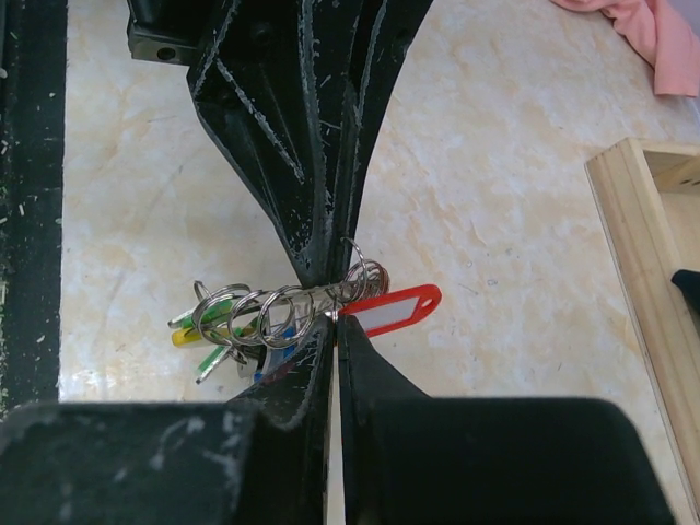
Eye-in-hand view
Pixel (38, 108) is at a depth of 28 centimetres.
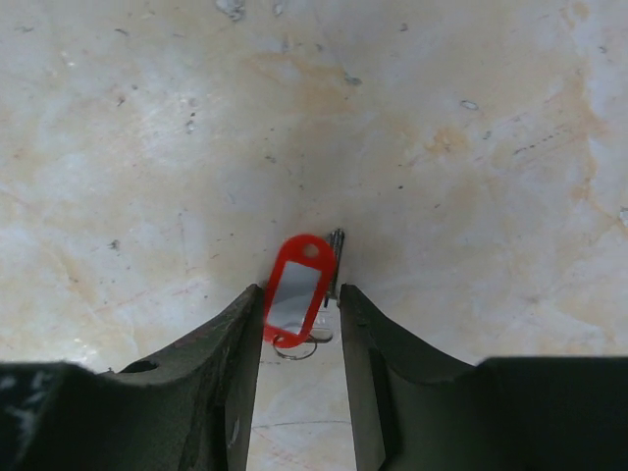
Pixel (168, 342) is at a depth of 15 centimetres.
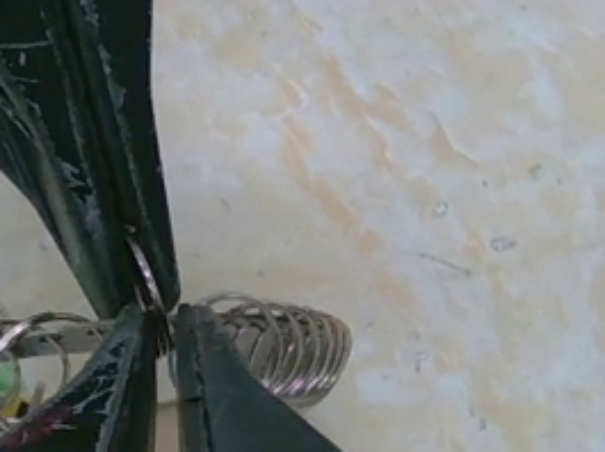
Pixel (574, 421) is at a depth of 31 centimetres.
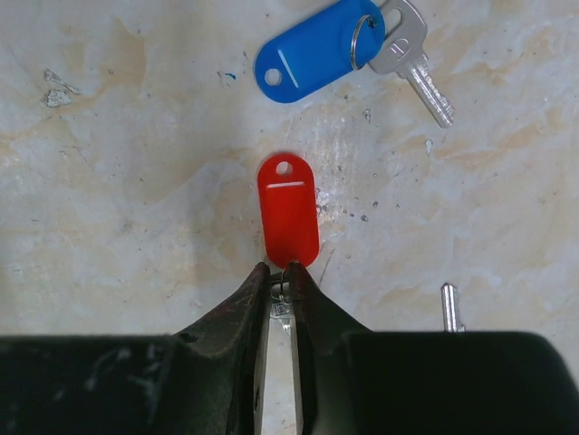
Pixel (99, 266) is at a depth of 14 centimetres.
